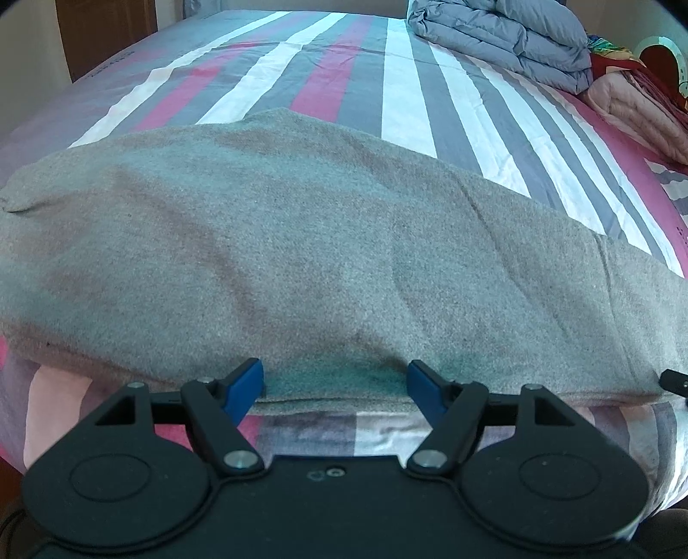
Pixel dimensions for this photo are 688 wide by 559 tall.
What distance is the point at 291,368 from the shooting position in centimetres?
14.7

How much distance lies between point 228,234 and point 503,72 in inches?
28.41

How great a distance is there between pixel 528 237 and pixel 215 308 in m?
0.219

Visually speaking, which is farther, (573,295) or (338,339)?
(573,295)

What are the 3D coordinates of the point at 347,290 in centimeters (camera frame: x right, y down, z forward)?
(0.6, -0.1, 16.6)

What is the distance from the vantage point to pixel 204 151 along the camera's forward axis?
0.716 ft

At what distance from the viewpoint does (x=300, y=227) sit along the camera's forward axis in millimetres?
185

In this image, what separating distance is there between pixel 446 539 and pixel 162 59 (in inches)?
28.55

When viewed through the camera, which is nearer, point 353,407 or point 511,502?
point 511,502

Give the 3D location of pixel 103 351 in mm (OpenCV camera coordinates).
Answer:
(-122, 31, 135)

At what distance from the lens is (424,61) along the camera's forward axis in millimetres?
450

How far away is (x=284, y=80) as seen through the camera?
0.346 m

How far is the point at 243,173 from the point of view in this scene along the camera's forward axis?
207 mm

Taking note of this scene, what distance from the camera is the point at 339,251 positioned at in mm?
179

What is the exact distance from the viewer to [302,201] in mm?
198

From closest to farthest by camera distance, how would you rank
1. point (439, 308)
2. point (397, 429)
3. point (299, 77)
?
point (397, 429), point (439, 308), point (299, 77)

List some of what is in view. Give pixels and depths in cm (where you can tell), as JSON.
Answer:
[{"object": "folded grey-blue duvet", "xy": [499, 38], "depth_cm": 52.5}, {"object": "grey fleece pants", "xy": [326, 257], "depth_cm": 17.6}, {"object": "bed", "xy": [399, 99], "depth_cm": 33.1}, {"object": "wooden door", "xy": [102, 34]}]

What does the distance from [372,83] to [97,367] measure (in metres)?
0.420
